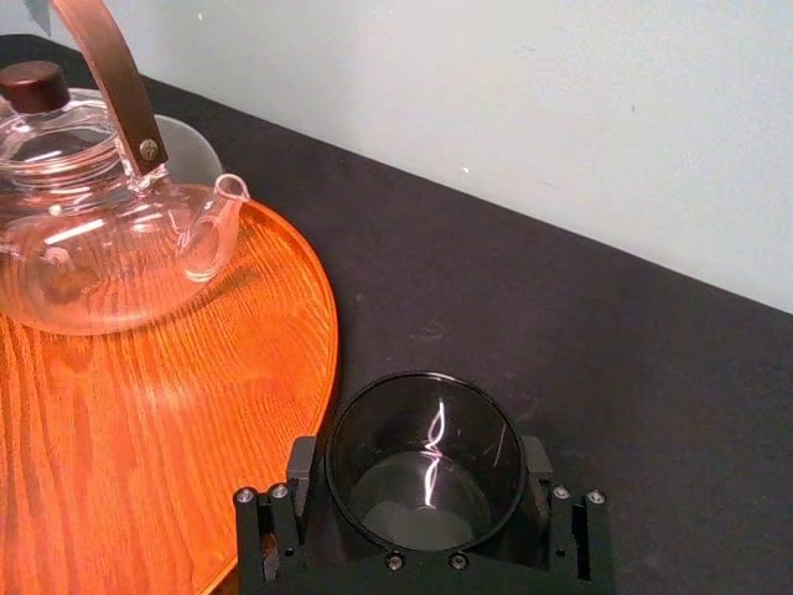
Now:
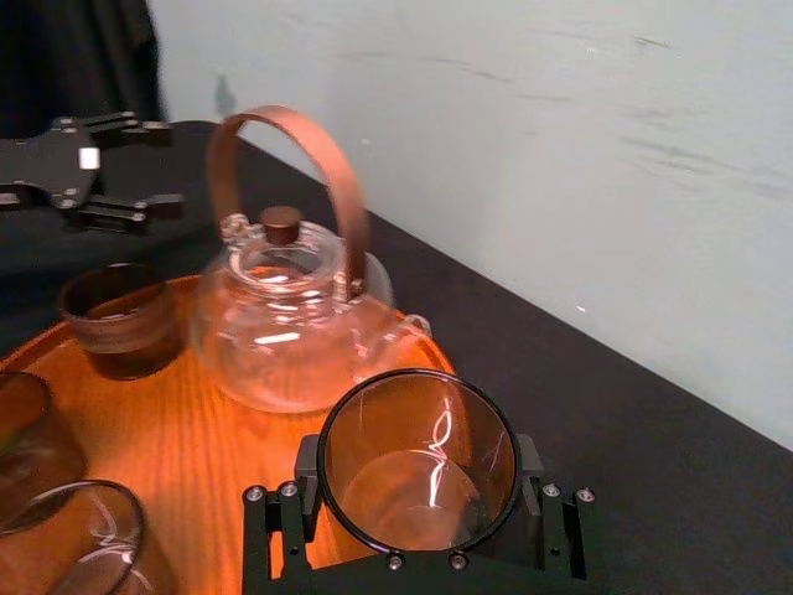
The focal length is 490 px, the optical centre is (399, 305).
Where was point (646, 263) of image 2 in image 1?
[520, 95]
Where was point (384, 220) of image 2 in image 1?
[239, 111]
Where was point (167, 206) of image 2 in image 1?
out of view
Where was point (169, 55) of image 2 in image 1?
out of view
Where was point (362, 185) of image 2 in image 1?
[207, 74]
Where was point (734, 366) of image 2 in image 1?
[624, 197]
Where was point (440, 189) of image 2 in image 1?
[289, 57]
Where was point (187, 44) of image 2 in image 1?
out of view
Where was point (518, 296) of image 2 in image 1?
[396, 169]
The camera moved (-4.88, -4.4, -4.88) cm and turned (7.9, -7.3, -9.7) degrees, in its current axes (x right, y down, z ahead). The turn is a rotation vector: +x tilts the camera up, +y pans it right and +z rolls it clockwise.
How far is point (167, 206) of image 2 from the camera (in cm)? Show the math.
Same point in image 1: out of view, so can't triangulate
Estimated depth ≈ 34.5 cm
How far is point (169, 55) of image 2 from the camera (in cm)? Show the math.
Same point in image 1: out of view, so can't triangulate
Estimated depth ≈ 87.5 cm
